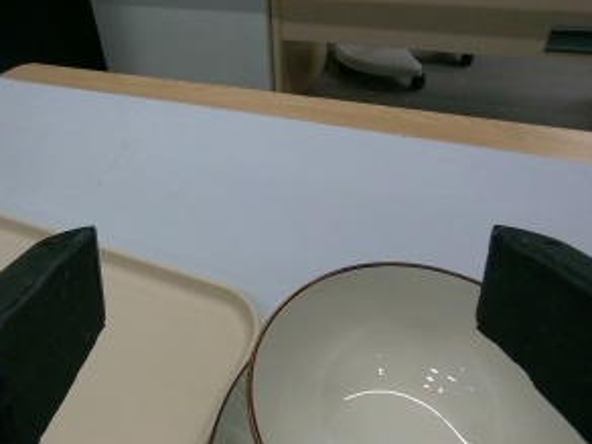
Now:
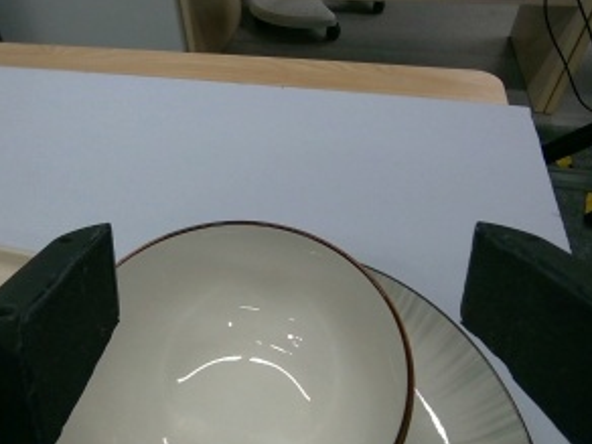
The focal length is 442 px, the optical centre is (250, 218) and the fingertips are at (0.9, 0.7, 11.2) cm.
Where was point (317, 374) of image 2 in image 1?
[475, 419]
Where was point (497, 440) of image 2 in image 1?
out of view
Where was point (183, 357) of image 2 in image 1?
[335, 390]
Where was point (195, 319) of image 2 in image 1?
[347, 356]
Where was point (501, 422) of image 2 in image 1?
out of view
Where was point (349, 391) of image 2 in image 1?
[518, 441]
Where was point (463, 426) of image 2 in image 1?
out of view
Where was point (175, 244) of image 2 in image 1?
[335, 283]
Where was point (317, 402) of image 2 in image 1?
out of view
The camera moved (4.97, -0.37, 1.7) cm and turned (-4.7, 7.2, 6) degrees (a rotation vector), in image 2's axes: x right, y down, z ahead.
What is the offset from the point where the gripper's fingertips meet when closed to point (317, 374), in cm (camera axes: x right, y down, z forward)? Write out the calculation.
In image 1: (475, 419)
Lens distortion: small
Corrected for the turn = (475, 419) rotated by (4.7, -7.2, -6) degrees = (419, 348)
Disparity in x = 419 - 317 = 102 px
Pixels from centre = 419 - 250 = 169 px
Depth = (focal length * move right - pixels from centre * move ahead) / disparity = (442 * 4.97 - 169 * 1.7) / 102 = (2196.74 - 287.3) / 102 = 1909.44 / 102 = 18.7 cm
Right of the camera = (x - centre x) * depth / focal length = (317 - 250) * 18.7 / 442 = 2.8 cm
Down from the camera = (y - centre y) * depth / focal length = (374 - 218) * 18.7 / 442 = 6.6 cm
Offset = (right, down, depth) - fingertips = (2.8, 6.6, 18.7) - (0.9, 0.7, 11.2) = (1.9, 5.9, 7.5) cm
Between the fingers? no
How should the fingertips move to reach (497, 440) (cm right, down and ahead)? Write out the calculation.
In image 1: out of view, so can't triangulate
Estimated depth: about 16.4 cm
Right of the camera: about 9.3 cm
Down from the camera: about 8.4 cm
Offset = (right, down, depth) - fingertips = (9.3, 8.4, 16.4) - (0.9, 0.7, 11.2) = (8.4, 7.7, 5.2) cm
Between the fingers? no
